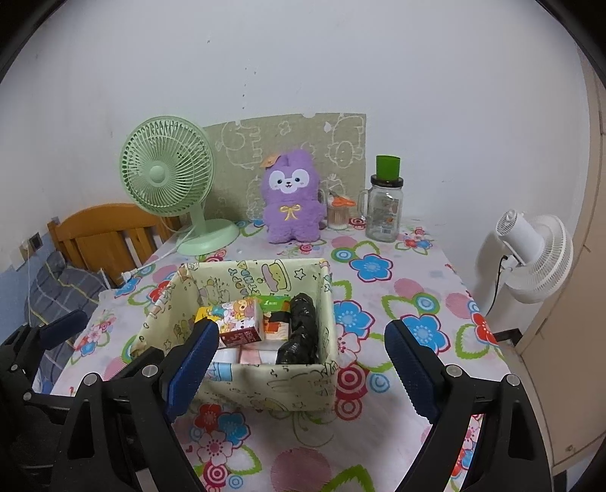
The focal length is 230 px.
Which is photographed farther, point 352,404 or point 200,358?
point 352,404

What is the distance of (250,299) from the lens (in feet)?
0.799

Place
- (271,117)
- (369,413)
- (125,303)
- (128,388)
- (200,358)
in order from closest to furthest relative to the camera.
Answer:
(128,388) → (200,358) → (369,413) → (125,303) → (271,117)

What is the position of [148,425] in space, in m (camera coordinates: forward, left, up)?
(0.042, 0.043, -0.047)

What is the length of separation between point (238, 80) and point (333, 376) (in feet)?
2.065

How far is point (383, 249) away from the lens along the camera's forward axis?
474 millimetres

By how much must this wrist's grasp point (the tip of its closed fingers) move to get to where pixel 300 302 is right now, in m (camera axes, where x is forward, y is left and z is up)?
(0.131, 0.001, -0.013)

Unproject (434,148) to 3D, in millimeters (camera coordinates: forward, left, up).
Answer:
(491, -353, 294)

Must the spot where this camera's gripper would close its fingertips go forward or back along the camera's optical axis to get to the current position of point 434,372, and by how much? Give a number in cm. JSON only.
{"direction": "back", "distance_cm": 6.3}

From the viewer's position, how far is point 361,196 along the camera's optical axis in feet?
1.935

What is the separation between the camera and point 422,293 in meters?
0.350

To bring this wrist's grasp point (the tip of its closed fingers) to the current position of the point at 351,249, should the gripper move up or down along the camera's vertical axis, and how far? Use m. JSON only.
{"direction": "up", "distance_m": 0.056}

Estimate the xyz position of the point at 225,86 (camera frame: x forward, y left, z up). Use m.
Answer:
(0.449, 0.191, 0.438)

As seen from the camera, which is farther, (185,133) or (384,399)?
(185,133)

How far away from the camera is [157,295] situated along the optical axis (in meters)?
0.390

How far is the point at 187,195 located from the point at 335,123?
0.378 metres

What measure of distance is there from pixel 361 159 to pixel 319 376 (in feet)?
1.727

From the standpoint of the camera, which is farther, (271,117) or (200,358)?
(271,117)

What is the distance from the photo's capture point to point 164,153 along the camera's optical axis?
13.56 inches

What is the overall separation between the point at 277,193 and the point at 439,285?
379 millimetres

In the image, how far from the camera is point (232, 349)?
22.3 cm

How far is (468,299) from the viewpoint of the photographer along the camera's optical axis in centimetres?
32.4

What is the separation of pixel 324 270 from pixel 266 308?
8.2 centimetres

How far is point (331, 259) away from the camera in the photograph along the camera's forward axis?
0.457 metres

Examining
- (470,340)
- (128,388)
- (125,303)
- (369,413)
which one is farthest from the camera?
(125,303)

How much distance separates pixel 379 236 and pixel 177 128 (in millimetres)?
469

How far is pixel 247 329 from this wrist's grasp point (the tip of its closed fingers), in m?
0.101
